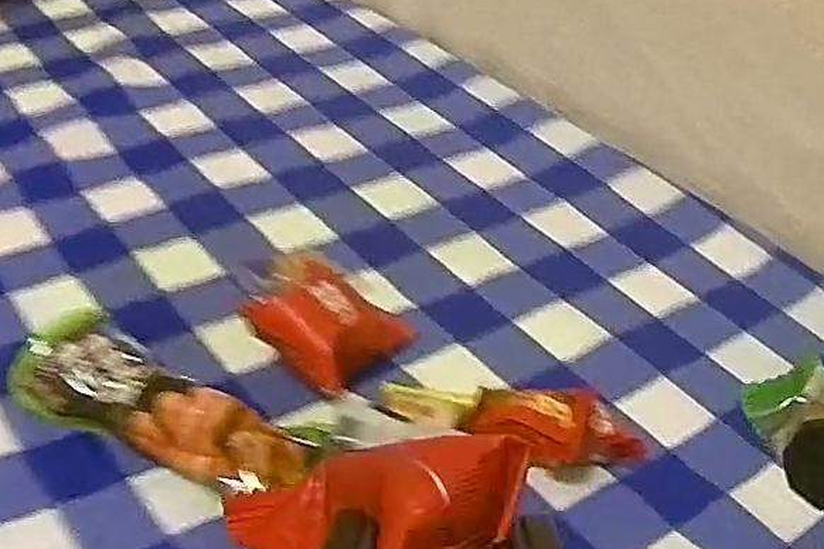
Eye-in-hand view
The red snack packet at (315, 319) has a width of 0.045 m.
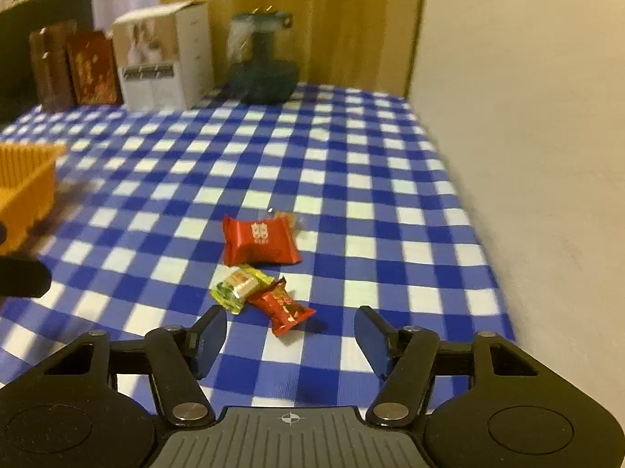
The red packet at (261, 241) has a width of 0.037 m.
